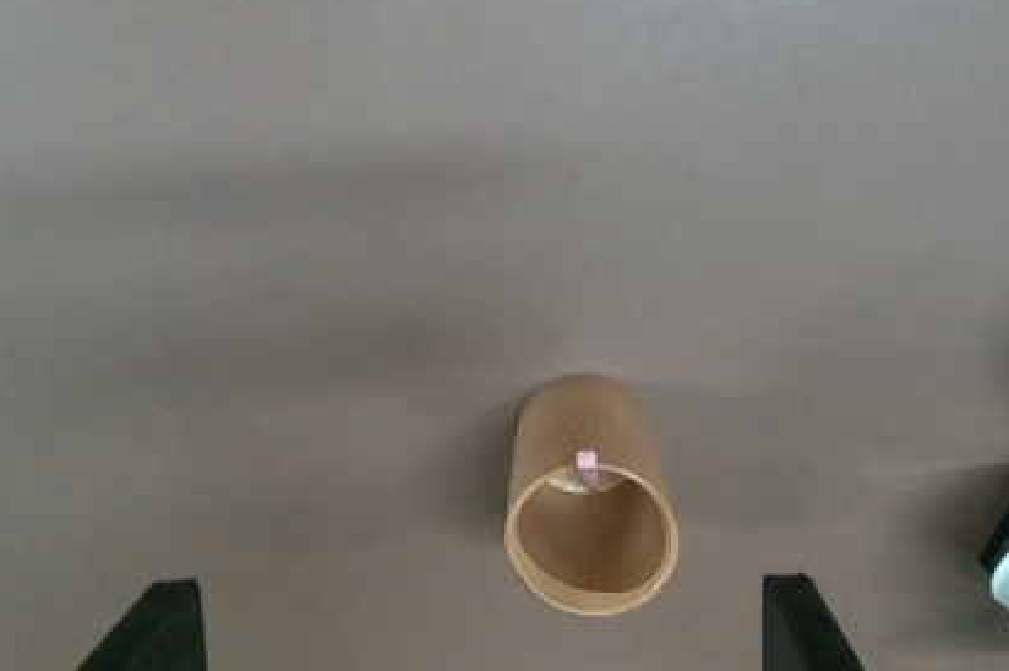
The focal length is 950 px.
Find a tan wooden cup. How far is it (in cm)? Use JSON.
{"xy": [588, 532], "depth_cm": 51.5}
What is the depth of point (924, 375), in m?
0.564
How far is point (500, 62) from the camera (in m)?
0.526
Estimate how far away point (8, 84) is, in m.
0.530
